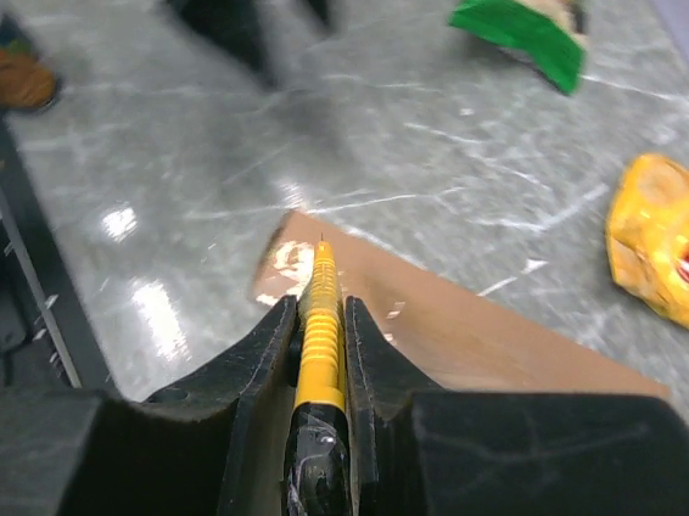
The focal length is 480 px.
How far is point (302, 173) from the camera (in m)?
0.488
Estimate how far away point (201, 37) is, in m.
0.305
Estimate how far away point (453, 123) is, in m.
0.511
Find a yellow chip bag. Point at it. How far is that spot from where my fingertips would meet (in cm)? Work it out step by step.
Where the fingertips would meet: at (320, 308), depth ≈ 14.9 cm
Yellow chip bag: at (670, 252), depth ≈ 47.9 cm
Ahead = object depth − fingertip depth = 47.9 − 14.9 = 33.0 cm
Right of the fingertips ≈ 34.2 cm
Down from the fingertips ≈ -1.5 cm
Straight-line distance = √(ahead² + right² + down²) = √(33.0² + 34.2² + (-1.5)²) = 47.5 cm
